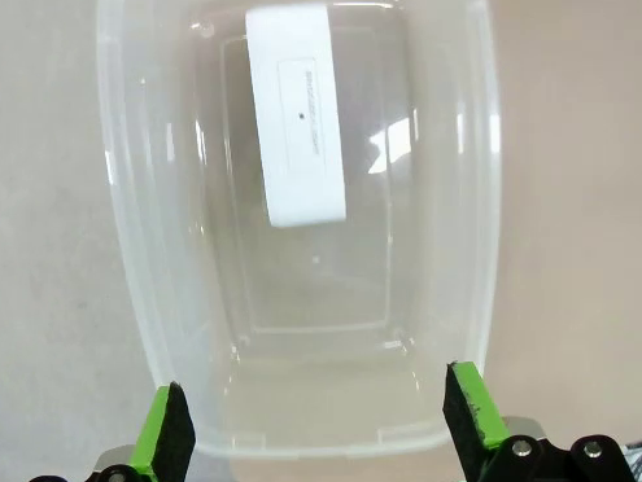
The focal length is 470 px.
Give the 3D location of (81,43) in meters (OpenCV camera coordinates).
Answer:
(-0.662, -0.562, 1.114)

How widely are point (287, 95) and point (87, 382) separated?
152.2 cm

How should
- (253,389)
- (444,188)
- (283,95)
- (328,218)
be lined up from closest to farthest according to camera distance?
(283,95)
(328,218)
(444,188)
(253,389)

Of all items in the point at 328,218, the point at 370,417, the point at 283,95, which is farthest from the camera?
the point at 370,417

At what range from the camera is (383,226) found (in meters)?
0.358

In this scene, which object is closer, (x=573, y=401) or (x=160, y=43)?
(x=160, y=43)

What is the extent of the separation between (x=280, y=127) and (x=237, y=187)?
95 millimetres

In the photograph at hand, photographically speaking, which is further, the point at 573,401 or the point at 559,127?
the point at 573,401

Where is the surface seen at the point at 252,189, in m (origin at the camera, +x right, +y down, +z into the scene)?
(-0.051, -0.039, 0.348)

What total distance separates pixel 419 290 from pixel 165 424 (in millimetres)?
283

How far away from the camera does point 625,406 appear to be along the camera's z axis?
0.417 metres

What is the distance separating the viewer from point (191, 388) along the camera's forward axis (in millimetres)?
311

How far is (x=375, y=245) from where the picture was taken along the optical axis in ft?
1.190

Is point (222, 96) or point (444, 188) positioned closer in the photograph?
point (222, 96)

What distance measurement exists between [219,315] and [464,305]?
19.6cm

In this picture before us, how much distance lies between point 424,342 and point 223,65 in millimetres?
275

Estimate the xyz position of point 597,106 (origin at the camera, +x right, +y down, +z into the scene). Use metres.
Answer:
(0.227, -0.110, 0.327)

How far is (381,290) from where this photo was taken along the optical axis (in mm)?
374

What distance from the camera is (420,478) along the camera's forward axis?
1.432 feet

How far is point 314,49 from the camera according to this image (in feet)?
0.822

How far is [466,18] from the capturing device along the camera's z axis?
0.226m

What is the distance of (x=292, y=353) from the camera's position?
0.389 m

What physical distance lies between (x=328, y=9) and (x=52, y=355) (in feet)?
5.057
